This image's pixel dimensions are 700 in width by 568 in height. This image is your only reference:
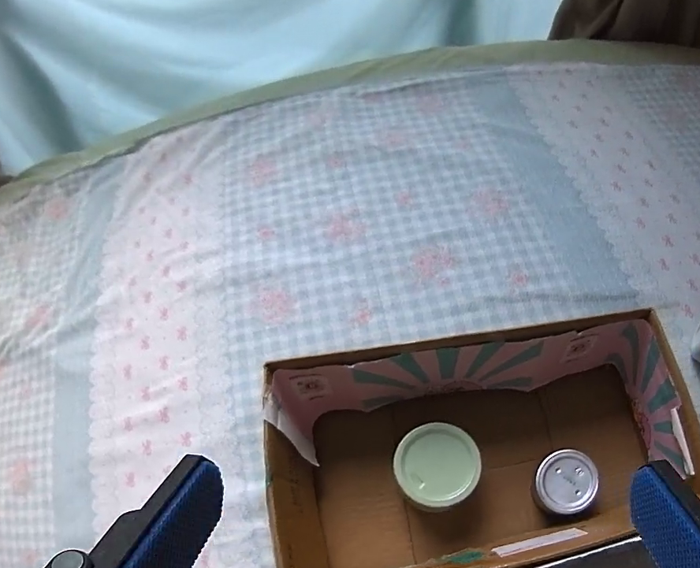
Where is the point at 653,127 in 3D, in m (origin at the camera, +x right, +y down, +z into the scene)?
(0.421, -0.237, 0.571)

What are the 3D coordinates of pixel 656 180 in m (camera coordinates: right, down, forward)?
(0.382, -0.141, 0.519)

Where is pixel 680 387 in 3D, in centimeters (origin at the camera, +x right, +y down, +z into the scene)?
(24.6, 7.5, 29.6)

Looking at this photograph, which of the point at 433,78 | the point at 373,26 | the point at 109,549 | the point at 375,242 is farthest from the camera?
the point at 373,26

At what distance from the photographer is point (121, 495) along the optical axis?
1.366 feet

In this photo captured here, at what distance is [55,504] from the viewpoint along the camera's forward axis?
0.418 metres

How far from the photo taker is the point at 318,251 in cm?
53.4

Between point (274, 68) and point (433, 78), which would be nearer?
point (433, 78)

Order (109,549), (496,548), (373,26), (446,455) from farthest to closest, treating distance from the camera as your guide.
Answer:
(373,26) > (446,455) > (496,548) > (109,549)

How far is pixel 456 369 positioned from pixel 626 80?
0.581 m

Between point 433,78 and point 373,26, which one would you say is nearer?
point 433,78

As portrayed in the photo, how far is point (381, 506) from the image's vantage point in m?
0.376

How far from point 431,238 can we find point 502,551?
0.331 metres

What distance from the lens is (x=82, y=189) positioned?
678 millimetres

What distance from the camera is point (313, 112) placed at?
0.666 metres

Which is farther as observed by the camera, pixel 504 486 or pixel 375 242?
pixel 375 242

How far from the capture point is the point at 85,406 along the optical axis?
47.8 cm

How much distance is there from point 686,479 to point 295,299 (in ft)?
1.323

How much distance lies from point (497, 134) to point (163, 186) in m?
0.460

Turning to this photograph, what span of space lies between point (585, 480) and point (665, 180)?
0.416 m

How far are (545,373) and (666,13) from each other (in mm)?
800

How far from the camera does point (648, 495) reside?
0.089 m

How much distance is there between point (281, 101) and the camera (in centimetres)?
69.3
